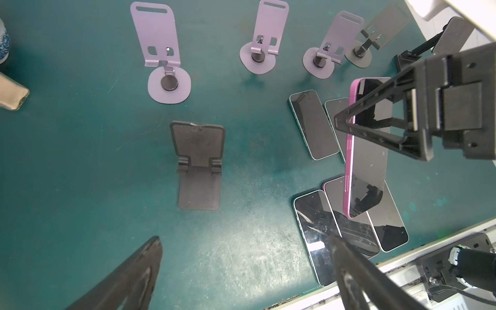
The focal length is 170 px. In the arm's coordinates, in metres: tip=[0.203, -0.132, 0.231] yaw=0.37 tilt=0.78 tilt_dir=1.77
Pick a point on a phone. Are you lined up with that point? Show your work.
Phone: at (317, 133)
Where the gripper would land, going straight down: (221, 219)
Error right in the picture ≈ 0.206 m
Error up in the picture ≈ 0.163 m
Picture right, in the arm's axes = (cos(yaw), sin(yaw)) = (cos(0.37), sin(0.37)) = (0.932, 0.362)
Picture up, in the arm's axes = (-sin(yaw), cos(yaw)) = (-0.362, 0.932)
Move = error right × picture right + error up × picture up = 0.206 × (0.932, 0.362) + 0.163 × (-0.362, 0.932) = (0.133, 0.226) m
Goal = tip + move = (0.203, -0.132) + (0.133, 0.226) = (0.336, 0.094) m
Distance to move = √(0.133² + 0.226²) = 0.262 m
Lined up (within 0.02 m)? 0.262 ≥ 0.02, so no
